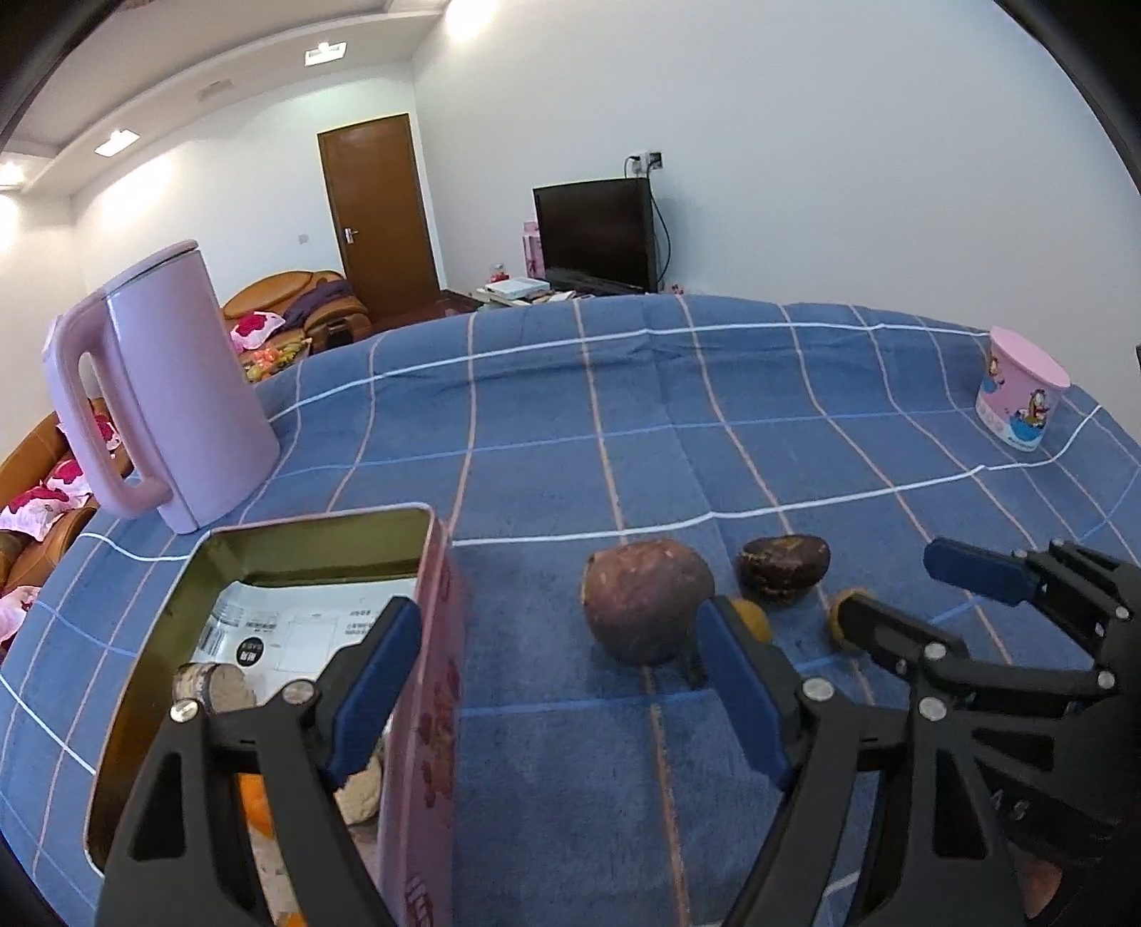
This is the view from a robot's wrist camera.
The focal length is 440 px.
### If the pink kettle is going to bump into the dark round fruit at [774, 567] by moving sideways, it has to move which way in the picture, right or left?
Right

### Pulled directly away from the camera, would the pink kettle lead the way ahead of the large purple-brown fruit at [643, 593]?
Yes

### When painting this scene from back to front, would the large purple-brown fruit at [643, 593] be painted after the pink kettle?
Yes

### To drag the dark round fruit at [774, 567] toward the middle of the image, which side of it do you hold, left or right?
Left

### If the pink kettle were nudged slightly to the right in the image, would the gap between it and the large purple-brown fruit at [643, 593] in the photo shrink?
Yes

